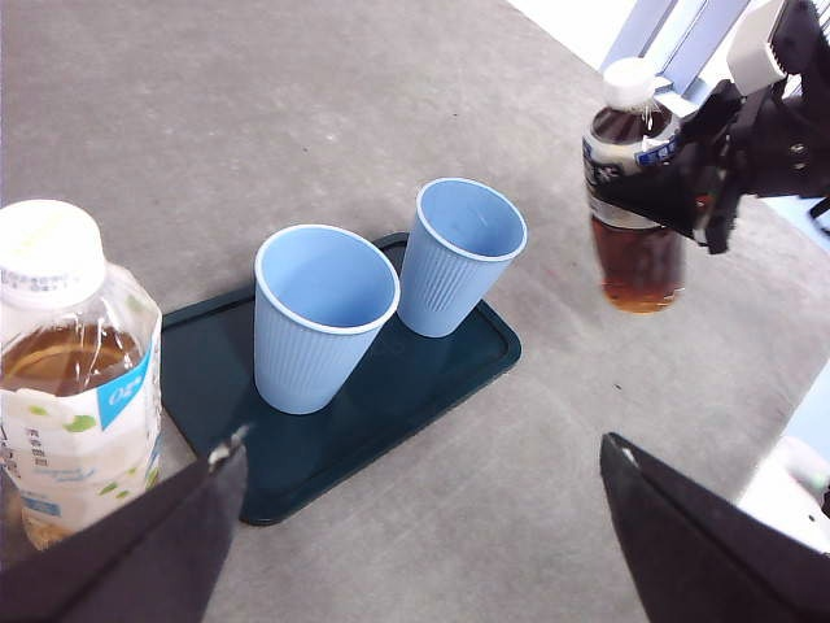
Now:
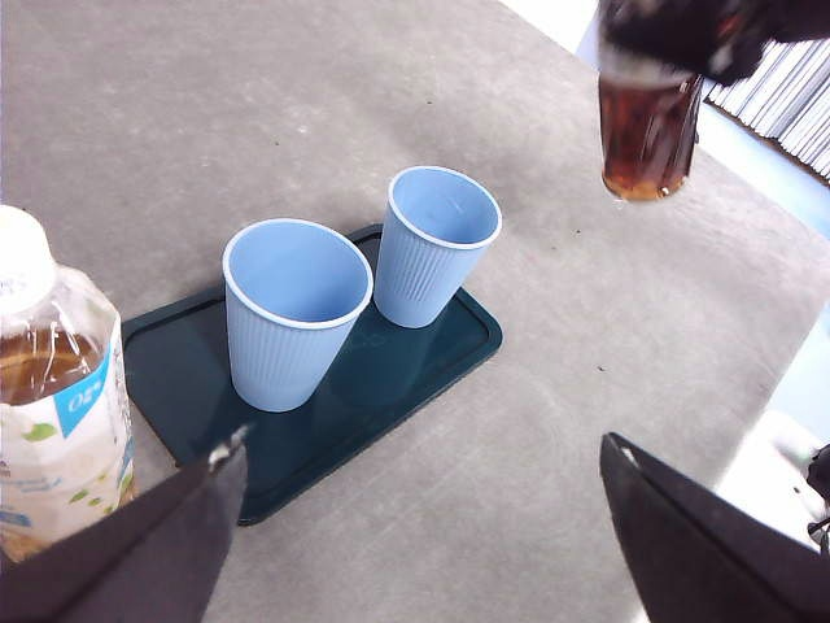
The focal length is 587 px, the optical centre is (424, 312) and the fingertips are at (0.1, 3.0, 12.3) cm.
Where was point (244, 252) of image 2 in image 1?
[276, 256]
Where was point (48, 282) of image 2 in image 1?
[99, 278]
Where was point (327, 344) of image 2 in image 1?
[352, 350]
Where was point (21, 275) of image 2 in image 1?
[75, 271]
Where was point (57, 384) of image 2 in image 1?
[101, 378]
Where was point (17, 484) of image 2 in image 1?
[52, 474]
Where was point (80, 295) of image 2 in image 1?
[126, 292]
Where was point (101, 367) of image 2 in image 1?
[143, 364]
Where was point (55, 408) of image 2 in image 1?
[96, 400]
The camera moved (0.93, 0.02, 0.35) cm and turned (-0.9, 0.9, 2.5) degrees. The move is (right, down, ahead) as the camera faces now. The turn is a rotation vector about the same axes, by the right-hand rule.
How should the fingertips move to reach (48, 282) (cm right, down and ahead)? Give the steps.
Same point in image 1: (99, 278)
Lens distortion: small
Without the rotation = (99, 278) rotated by (0.9, -0.9, -2.5) degrees = (85, 283)
Shift in x = 85 - 48 = 37 px
Pixels from centre = 85 - 424 = -339 px
Depth = (focal length · move right - pixels from centre · move ahead) / shift = (587 · 0.93 - (-339) · 0.35) / 37 = (545.91 - (-118.65)) / 37 = 664.56 / 37 = 18.0 cm
Right of the camera = (x - centre x) · depth / focal length = (48 - 424) · 18.0 / 587 = -11.5 cm
Down from the camera = (y - centre y) · depth / focal length = (282 - 312) · 18.0 / 587 = -0.9 cm
Offset = (right, down, depth) - fingertips = (-11.5, -0.9, 18.0) - (0.1, 3.0, 12.3) = (-11.6, -3.9, 5.7) cm
Between the fingers? no
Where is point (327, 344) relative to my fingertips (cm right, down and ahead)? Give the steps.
Same point in image 1: (352, 350)
Lens distortion: small
Without the rotation = (352, 350) rotated by (0.9, -0.9, -2.5) degrees = (344, 344)
Shift in x = 344 - 327 = 17 px
Pixels from centre = 344 - 424 = -80 px
Depth = (focal length · move right - pixels from centre · move ahead) / shift = (587 · 0.93 - (-80) · 0.35) / 17 = (545.91 - (-28)) / 17 = 573.91 / 17 = 33.8 cm
Right of the camera = (x - centre x) · depth / focal length = (327 - 424) · 33.8 / 587 = -5.6 cm
Down from the camera = (y - centre y) · depth / focal length = (344 - 312) · 33.8 / 587 = 1.8 cm
Offset = (right, down, depth) - fingertips = (-5.6, 1.8, 33.8) - (0.1, 3.0, 12.3) = (-5.7, -1.2, 21.5) cm
Between the fingers? no
